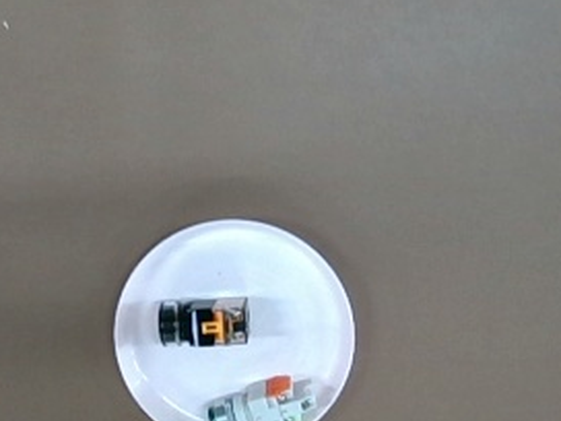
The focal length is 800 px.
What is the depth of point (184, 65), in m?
0.60
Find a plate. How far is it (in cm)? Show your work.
Pixel: (229, 258)
Opposite edges: (114, 335), (353, 335)
Apparent span = 353 - 114 = 239 px
Real span ≈ 18.6 cm
Distance from the camera = focal length × real span / apparent span = 800 × 18.6 / 239 = 62.3 cm
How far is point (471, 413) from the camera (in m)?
0.64
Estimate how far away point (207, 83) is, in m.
0.60
